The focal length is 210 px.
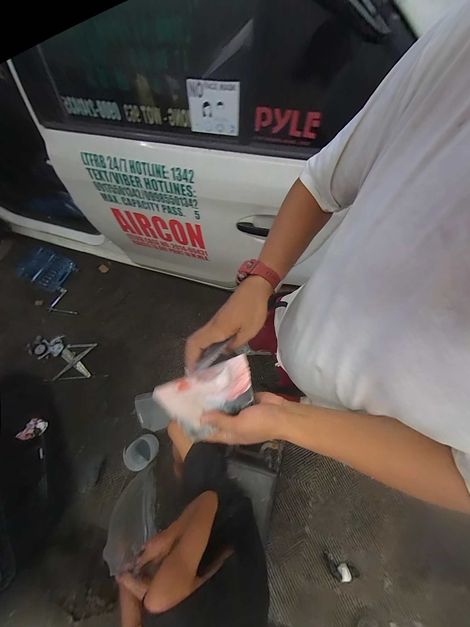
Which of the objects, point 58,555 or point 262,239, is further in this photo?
point 58,555

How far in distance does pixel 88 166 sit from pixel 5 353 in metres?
1.35

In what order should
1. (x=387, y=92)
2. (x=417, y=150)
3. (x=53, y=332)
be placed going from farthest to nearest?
1. (x=53, y=332)
2. (x=387, y=92)
3. (x=417, y=150)

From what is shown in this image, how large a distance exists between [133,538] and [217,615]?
526mm

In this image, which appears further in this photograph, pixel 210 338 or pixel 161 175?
pixel 161 175

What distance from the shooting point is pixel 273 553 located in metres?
1.08

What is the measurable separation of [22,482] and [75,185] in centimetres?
144.5

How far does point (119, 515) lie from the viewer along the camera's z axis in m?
0.97

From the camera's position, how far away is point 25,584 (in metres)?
0.90

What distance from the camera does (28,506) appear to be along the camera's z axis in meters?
1.03

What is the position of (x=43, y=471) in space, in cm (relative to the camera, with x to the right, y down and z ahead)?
(-103.9, 85.5, 112.5)

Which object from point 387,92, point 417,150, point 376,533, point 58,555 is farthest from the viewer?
point 376,533

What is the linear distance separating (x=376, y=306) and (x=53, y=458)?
1.72 m

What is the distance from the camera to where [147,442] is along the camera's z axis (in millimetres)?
1197

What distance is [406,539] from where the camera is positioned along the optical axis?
3.685ft

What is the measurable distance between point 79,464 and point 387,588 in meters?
1.77

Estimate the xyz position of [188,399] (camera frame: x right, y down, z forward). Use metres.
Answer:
(-0.073, 0.134, 0.325)

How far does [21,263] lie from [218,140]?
5.821 feet

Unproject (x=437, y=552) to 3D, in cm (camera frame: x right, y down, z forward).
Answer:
(106.3, 125.2, 108.9)

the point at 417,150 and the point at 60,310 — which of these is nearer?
the point at 417,150

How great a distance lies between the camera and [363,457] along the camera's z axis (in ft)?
0.93

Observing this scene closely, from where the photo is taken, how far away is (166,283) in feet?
5.01

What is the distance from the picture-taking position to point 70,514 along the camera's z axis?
1.12 meters
